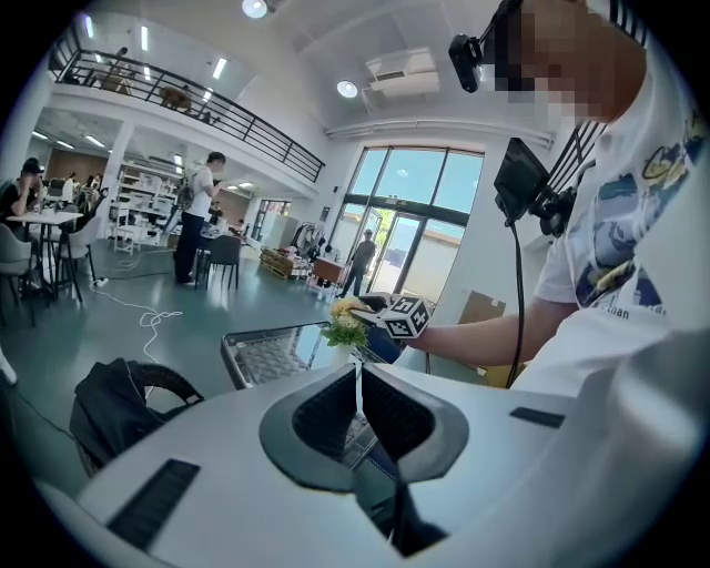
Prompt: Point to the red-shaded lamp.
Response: Red-shaded lamp not found.

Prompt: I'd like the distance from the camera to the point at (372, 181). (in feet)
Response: ~14.2 feet.

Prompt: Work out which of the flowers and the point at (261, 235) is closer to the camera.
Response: The flowers.

